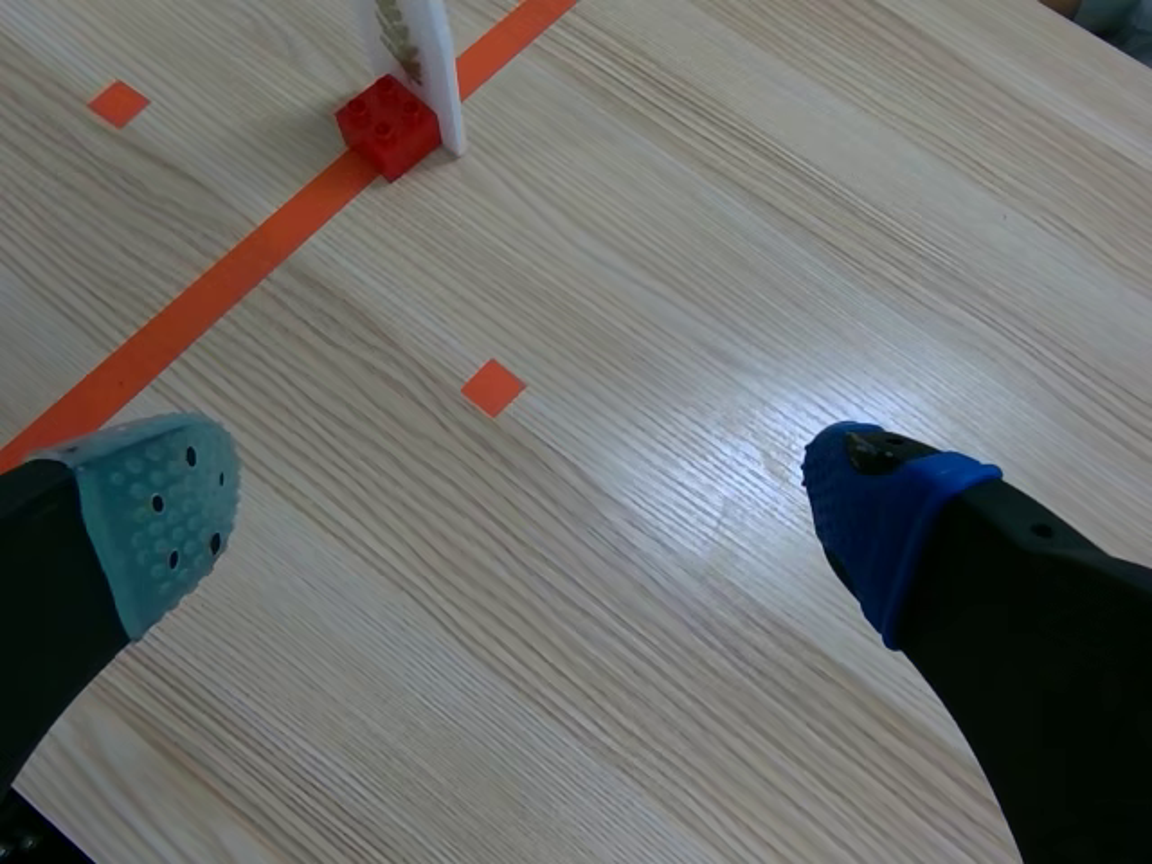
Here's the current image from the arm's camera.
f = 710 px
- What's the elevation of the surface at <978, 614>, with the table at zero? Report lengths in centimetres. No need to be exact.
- 20 cm
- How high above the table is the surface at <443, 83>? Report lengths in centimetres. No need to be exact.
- 4 cm
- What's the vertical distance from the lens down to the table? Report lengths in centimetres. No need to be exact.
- 28 cm
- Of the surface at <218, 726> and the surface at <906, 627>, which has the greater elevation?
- the surface at <906, 627>
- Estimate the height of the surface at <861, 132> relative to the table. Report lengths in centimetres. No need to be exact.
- 0 cm
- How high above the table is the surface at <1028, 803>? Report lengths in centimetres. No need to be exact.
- 21 cm
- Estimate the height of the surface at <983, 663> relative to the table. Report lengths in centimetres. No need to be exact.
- 20 cm
